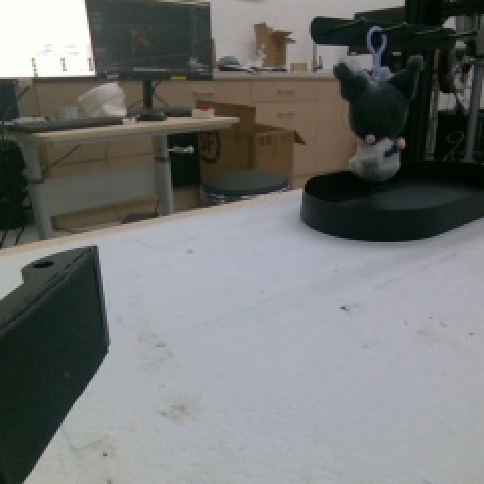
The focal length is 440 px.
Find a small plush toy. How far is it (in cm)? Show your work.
Location: (378, 97)
Endpoints: (378, 79), (384, 180)
Size in the image = sqrt((384 - 378)**2 + (180 - 79)**2) = 101 px
Actual size ~ 11.6 cm
Depth = focal length * actual size / size in the image = 440 * 11.6 / 101 = 50.5 cm
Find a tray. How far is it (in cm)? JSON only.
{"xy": [337, 210], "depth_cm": 40.1}
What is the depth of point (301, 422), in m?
0.188
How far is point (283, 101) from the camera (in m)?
2.934
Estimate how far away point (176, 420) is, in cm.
19.0
